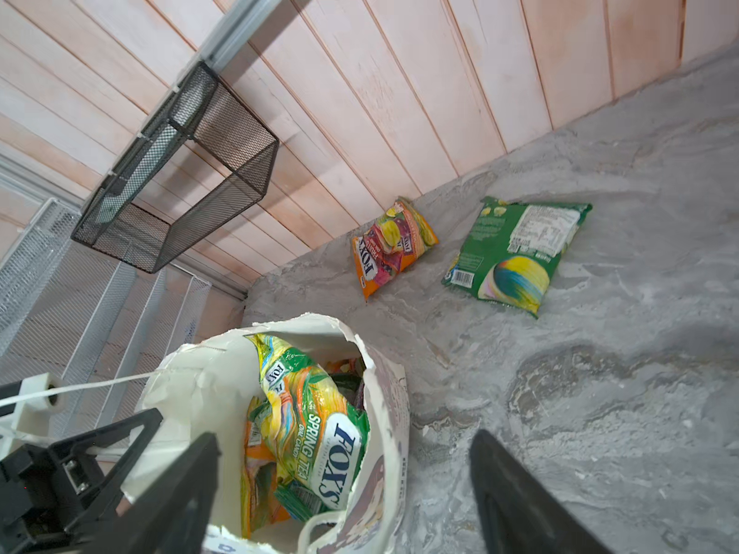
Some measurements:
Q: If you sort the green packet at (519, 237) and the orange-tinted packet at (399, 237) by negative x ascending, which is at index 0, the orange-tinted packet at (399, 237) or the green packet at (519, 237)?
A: the green packet
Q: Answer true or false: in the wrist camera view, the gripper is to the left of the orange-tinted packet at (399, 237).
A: true
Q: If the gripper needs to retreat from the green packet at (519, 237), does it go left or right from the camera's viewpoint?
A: left
